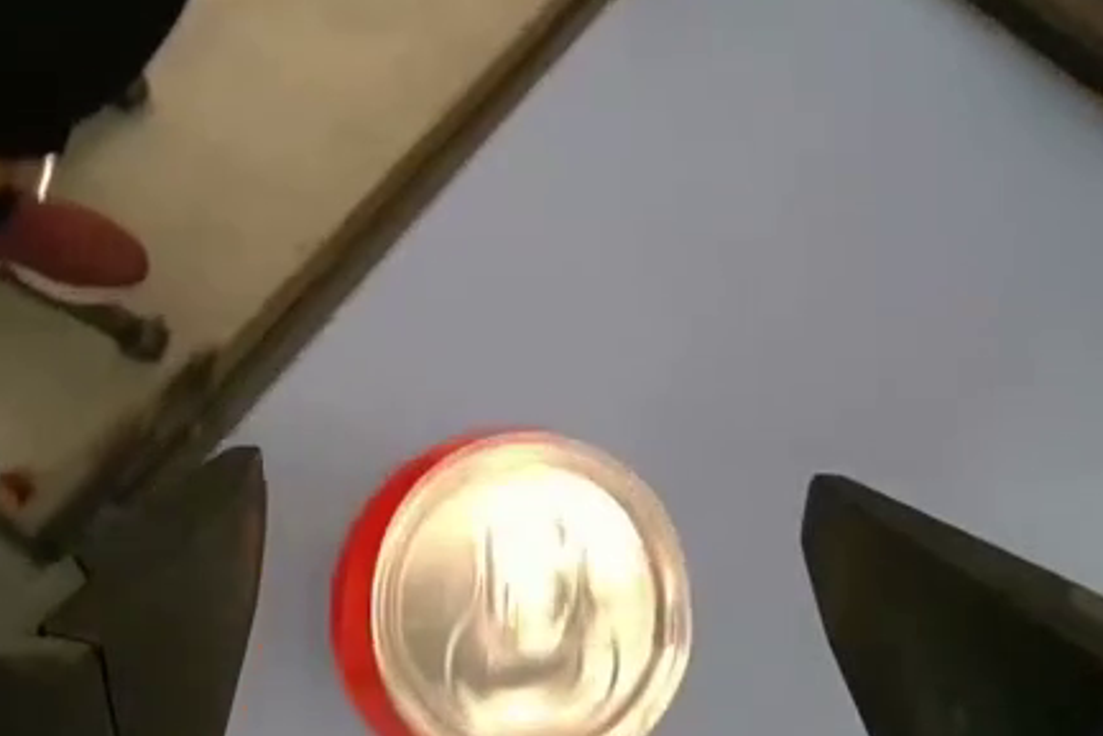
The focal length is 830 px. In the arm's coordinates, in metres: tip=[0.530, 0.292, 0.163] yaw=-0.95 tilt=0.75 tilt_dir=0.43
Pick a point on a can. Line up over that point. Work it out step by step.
Can: at (519, 596)
Going straight down, the gripper lands at: (516, 549)
Offset right in the picture ≈ 0.001 m
Offset up in the picture ≈ -0.007 m
Picture right, in the arm's axes = (cos(yaw), sin(yaw)) = (cos(-0.95), sin(-0.95)) = (0.582, -0.813)
Picture up, in the arm's axes = (-sin(yaw), cos(yaw)) = (0.813, 0.582)
Move = offset right × picture right + offset up × picture up = 0.001 × (0.582, -0.813) + (-0.007) × (0.813, 0.582) = (-0.005, -0.005) m
New position = tip + move = (0.530, 0.292) + (-0.005, -0.005) = (0.525, 0.287) m
Distance to move = √((-0.005)² + (-0.005)²) = 0.007 m
Lined up before the move (within 0.02 m)? 0.007 < 0.02, so yes
